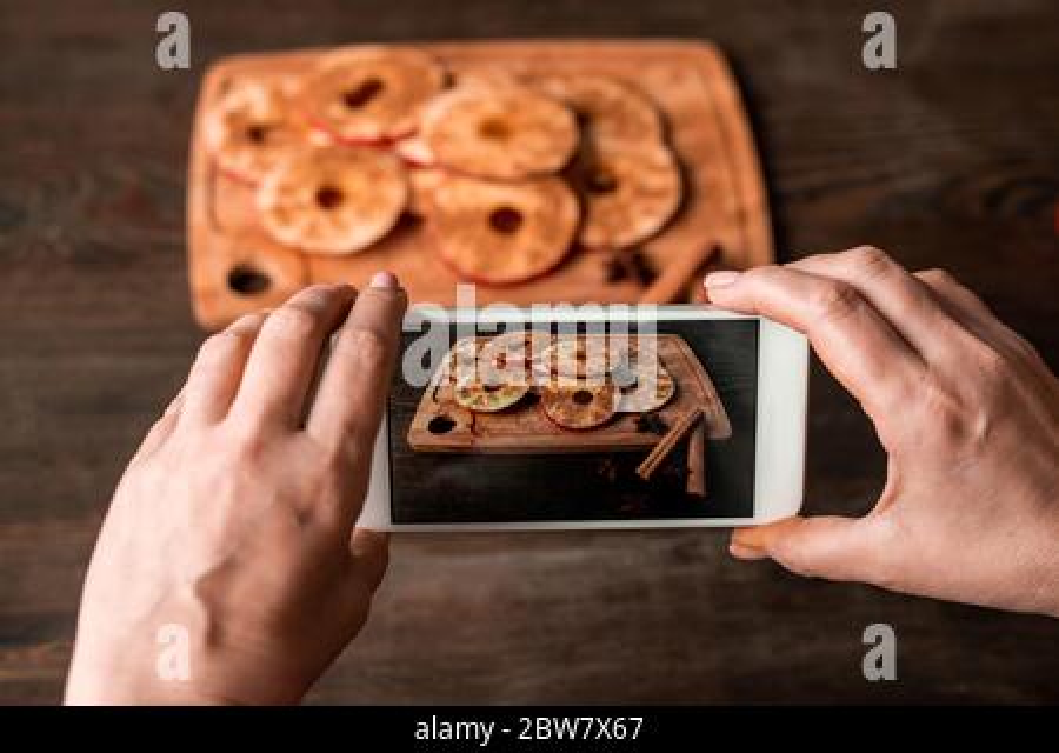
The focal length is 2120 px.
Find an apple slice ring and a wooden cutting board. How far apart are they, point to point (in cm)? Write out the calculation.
Apple slice ring: at (500, 132), depth ≈ 91.8 cm
Wooden cutting board: at (410, 248), depth ≈ 90.6 cm
Difference in the image plane ≈ 6.3 cm
Depth difference = 91.8 - 90.6 = 1.2 cm
Total distance = sqrt(difference in the image plane^2 + depth difference^2) = sqrt(6.3^2 + 1.2^2) = 6.4 cm
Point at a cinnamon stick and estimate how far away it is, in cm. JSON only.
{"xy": [678, 274], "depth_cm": 88.6}
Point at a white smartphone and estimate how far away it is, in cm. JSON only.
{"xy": [589, 420], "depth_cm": 72.3}
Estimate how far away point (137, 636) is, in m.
0.629
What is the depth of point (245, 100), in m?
0.946
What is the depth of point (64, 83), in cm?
99.7
